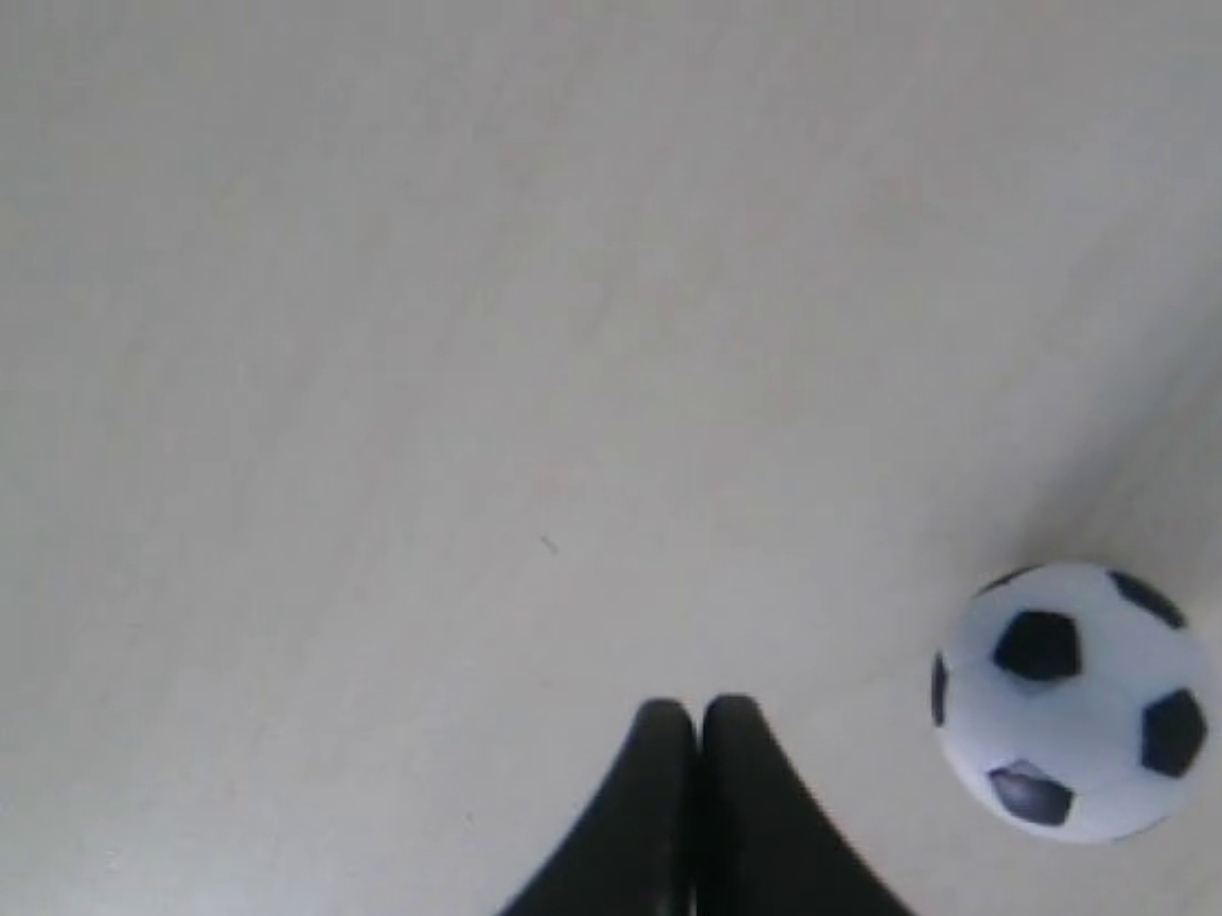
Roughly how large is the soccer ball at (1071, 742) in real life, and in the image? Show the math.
Actual size ≈ 3.4 cm
Endpoints: (1071, 564), (1071, 841)
Size in the image = 841 − 564 = 277 px
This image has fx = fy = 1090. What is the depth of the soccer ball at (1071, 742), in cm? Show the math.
Depth = focal length × actual size ÷ size in the image = 1090 × 3.4 ÷ 277 = 13.4 cm
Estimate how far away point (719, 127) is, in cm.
13.9
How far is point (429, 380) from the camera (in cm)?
15.7
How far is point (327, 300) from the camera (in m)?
0.154
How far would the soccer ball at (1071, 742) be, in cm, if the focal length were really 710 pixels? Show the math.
Depth = focal length × actual size ÷ size in the image = 710 × 3.4 ÷ 277 = 8.7 cm
